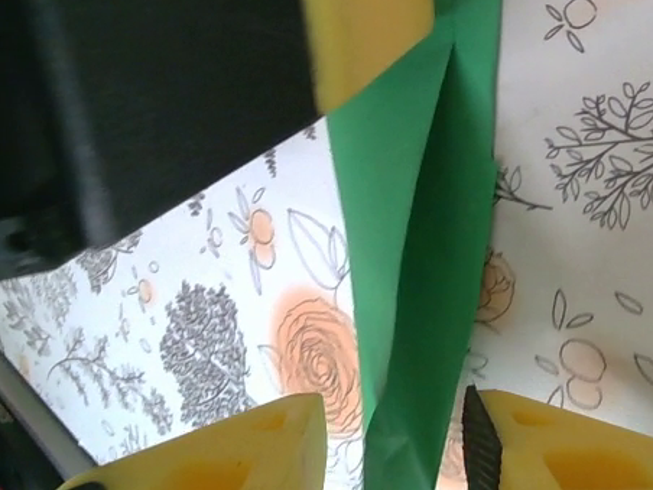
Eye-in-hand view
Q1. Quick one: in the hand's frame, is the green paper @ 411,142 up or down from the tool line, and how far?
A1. 30 millimetres up

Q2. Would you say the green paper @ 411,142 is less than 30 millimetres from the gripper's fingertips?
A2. No

